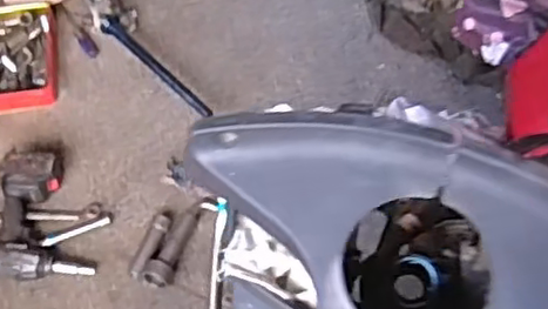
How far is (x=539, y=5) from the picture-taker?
962 millimetres

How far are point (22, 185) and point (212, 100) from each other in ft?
1.441

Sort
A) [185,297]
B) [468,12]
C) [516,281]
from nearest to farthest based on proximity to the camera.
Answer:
[516,281], [468,12], [185,297]

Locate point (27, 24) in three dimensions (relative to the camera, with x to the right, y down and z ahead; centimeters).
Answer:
(-56.8, -30.1, 171.2)

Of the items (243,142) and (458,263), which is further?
(458,263)

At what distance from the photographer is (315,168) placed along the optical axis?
0.479 meters

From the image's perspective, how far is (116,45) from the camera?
1719 millimetres

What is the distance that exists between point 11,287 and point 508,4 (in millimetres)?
994

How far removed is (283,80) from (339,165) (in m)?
1.194

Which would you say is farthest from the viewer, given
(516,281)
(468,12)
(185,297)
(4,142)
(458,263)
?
(4,142)

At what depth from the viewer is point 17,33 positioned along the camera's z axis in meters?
1.699

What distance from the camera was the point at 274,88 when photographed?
1647 mm

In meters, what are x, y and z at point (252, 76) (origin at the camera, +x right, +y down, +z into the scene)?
(-0.047, -0.171, 1.664)

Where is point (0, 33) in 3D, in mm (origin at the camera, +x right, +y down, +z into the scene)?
(-628, -278, 1702)

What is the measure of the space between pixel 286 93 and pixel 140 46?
0.339 m

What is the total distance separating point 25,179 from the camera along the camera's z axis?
1.460 m

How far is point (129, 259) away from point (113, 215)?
0.105m

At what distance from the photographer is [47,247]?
4.741 feet

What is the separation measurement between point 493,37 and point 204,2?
90.9cm

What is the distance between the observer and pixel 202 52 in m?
1.704

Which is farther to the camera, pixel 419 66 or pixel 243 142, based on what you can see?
pixel 419 66

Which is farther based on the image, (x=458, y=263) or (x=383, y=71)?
(x=383, y=71)

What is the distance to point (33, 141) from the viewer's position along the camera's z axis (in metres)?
1.575
